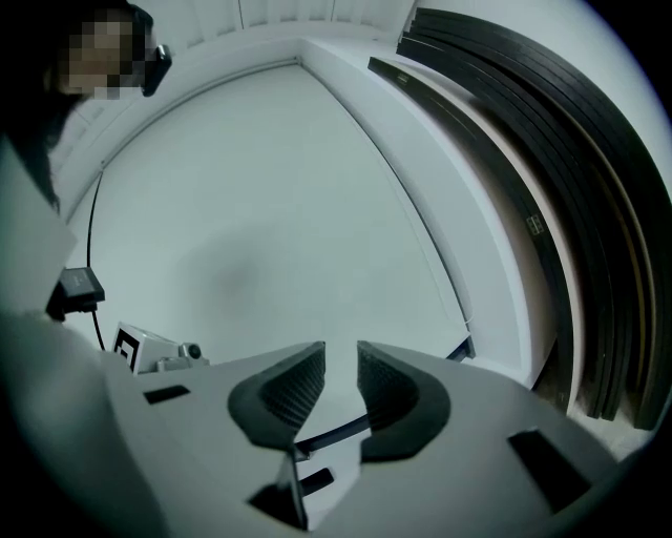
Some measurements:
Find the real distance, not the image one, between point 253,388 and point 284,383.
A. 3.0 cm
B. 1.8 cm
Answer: B. 1.8 cm
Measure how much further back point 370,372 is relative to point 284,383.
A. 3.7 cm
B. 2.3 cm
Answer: B. 2.3 cm
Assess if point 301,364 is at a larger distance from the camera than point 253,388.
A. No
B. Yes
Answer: B. Yes
